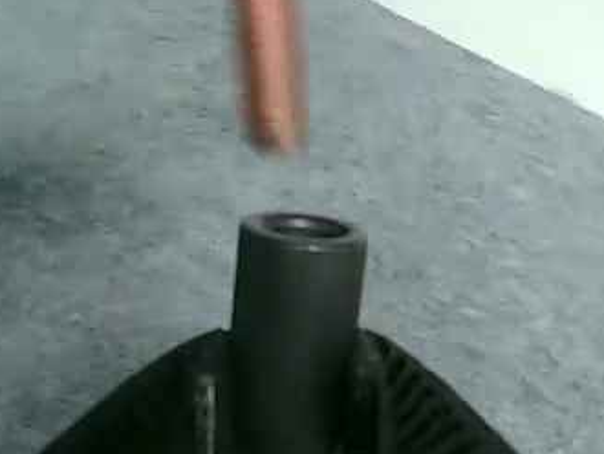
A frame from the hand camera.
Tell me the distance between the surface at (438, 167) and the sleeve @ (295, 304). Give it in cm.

approx 28.1 centimeters

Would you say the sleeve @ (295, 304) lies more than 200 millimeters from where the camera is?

nope

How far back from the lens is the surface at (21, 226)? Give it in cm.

It's 29.8 centimeters away.

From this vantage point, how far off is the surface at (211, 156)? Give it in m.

Close to 0.356 meters.

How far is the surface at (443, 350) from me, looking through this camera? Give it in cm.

About 29.1 centimeters from the camera.

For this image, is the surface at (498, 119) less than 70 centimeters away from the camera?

yep

